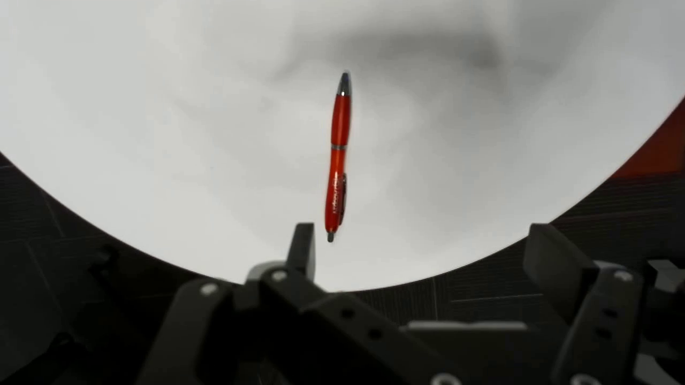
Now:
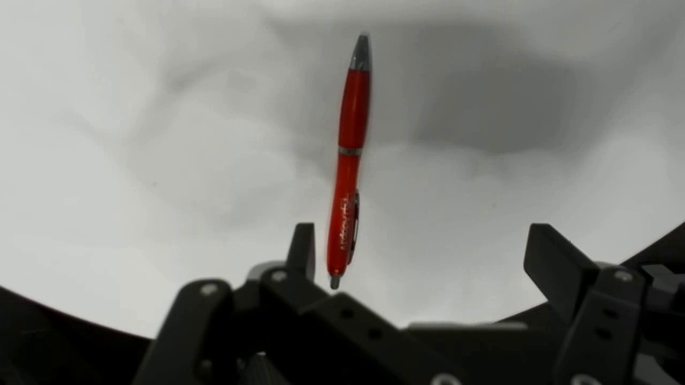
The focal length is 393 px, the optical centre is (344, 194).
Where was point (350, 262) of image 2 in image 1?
[341, 223]
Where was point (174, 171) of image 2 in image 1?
[224, 159]
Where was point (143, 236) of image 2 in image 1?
[203, 202]
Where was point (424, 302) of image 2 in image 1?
[395, 254]
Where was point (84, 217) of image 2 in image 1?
[165, 189]
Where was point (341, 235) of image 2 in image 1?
[333, 203]
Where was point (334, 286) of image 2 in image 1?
[330, 240]
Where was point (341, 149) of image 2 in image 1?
[333, 146]
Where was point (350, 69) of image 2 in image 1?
[337, 94]
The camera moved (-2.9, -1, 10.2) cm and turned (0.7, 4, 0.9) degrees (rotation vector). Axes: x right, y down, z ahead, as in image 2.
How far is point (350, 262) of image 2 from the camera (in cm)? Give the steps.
In image 1: (341, 223)
Lens distortion: small
Corrected for the turn = (341, 223) rotated by (-0.7, -4, -0.9) degrees = (314, 228)
Disparity in x = 314 - 350 = -36 px
Pixels from centre = 314 - 344 = -30 px
Depth = (focal length * move right - pixels from centre * move ahead) / disparity = (393 * (-2.9) - (-30) * 10.2) / (-36) = (-1139.7 - (-306)) / (-36) = -833.7 / (-36) = 23.2 cm
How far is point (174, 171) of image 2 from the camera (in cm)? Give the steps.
In image 1: (224, 159)
Lens distortion: small
Corrected for the turn = (224, 159) rotated by (-0.7, -4, -0.9) degrees = (193, 165)
Disparity in x = 193 - 174 = 19 px
Pixels from centre = 193 - 344 = -151 px
Depth = (focal length * move right - pixels from centre * move ahead) / disparity = (393 * (-2.9) - (-151) * 10.2) / 19 = (-1139.7 - (-1540.2)) / 19 = 400.5 / 19 = 21.1 cm
